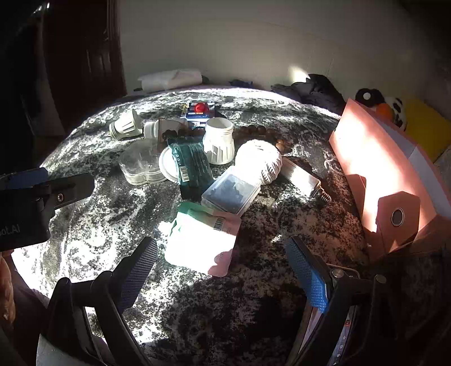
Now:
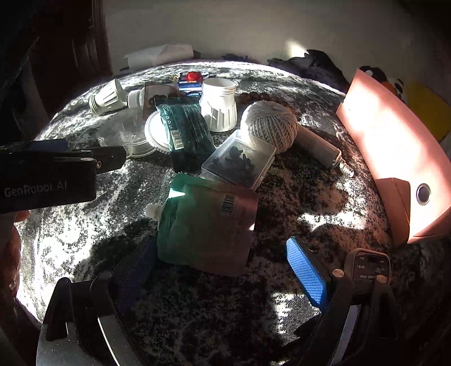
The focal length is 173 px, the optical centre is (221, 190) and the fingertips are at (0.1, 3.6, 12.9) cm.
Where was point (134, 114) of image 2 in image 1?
[149, 144]
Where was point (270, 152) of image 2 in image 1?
[256, 184]
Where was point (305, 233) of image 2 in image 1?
[279, 249]
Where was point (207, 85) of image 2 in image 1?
[209, 126]
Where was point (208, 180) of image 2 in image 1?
[206, 206]
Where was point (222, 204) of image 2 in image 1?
[214, 225]
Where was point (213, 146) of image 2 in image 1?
[212, 178]
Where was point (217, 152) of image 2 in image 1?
[214, 184]
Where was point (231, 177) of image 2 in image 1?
[222, 205]
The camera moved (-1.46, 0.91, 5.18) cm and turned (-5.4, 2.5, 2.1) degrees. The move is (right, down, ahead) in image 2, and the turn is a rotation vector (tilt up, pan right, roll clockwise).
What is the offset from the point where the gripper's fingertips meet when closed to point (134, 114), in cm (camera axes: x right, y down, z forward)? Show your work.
Same point in image 1: (149, 144)
Lens distortion: too large to triangulate
Estimated depth ~ 20.2 cm
Right of the camera ~ -12.2 cm
Down from the camera ~ -10.6 cm
Offset = (right, down, depth) - fingertips = (-12.2, -10.6, 20.2) - (0.1, 3.6, 12.9) = (-12.3, -14.2, 7.3) cm
Between the fingers? no
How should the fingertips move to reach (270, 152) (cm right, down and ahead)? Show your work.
Same point in image 1: (256, 184)
Lens distortion: too large to triangulate
Estimated depth ~ 16.1 cm
Right of the camera ~ 4.7 cm
Down from the camera ~ -3.8 cm
Offset = (right, down, depth) - fingertips = (4.7, -3.8, 16.1) - (0.1, 3.6, 12.9) = (4.6, -7.4, 3.2) cm
Between the fingers? no
